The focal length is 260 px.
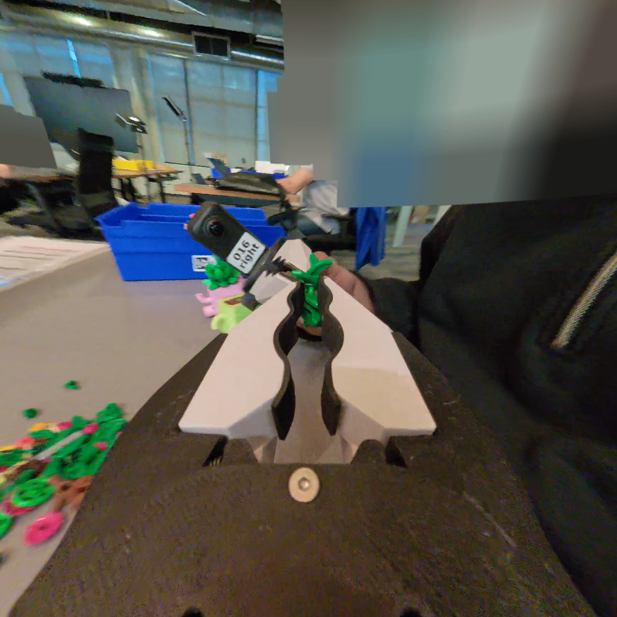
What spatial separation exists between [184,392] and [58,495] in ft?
0.545

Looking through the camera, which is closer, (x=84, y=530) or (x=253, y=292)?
(x=84, y=530)

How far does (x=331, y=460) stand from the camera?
0.201 metres

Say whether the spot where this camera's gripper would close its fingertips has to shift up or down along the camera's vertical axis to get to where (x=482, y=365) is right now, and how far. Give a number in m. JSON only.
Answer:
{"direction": "down", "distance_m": 0.063}

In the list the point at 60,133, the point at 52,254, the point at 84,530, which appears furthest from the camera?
the point at 60,133

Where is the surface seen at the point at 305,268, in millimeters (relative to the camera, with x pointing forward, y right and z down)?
(166, -2, -26)

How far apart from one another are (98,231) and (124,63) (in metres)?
5.568

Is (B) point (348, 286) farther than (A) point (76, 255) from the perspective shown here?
No

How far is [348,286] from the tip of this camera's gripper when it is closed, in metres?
0.164

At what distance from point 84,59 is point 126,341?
24.878 ft

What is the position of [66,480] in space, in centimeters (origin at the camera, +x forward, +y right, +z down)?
(16.5, -15.4, 11.0)

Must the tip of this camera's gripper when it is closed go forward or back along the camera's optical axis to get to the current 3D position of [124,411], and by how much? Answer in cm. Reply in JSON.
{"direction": "forward", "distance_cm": 6.6}

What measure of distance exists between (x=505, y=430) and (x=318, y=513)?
0.678 ft

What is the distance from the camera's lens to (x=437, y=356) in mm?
260

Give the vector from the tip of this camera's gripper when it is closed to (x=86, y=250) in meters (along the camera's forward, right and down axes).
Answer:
(0.395, -0.469, -0.108)

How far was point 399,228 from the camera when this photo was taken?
3.947 meters

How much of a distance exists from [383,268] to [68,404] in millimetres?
3086

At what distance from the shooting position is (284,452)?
0.201 m

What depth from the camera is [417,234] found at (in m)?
4.805

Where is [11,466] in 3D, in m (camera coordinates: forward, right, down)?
(0.170, -0.196, 0.104)

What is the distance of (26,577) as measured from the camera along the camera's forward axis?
13.0 centimetres

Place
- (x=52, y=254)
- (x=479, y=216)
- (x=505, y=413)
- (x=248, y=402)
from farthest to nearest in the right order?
(x=52, y=254), (x=479, y=216), (x=505, y=413), (x=248, y=402)

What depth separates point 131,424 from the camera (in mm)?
65

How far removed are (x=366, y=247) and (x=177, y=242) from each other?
174.2 cm

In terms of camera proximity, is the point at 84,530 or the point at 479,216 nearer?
the point at 84,530

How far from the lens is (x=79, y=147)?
1.577 metres

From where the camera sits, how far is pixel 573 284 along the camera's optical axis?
0.564 feet
